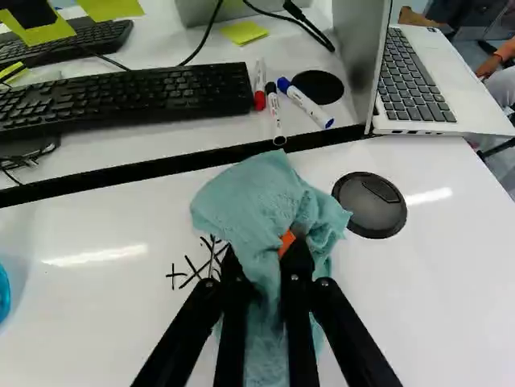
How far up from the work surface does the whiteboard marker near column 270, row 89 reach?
1.8 cm

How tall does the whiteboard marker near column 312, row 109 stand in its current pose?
1.8 cm

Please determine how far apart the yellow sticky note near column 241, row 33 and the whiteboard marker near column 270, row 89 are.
20.3 cm

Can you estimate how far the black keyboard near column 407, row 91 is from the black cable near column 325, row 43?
18.7 cm

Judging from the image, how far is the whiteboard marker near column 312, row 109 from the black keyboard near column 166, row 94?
21.2 cm

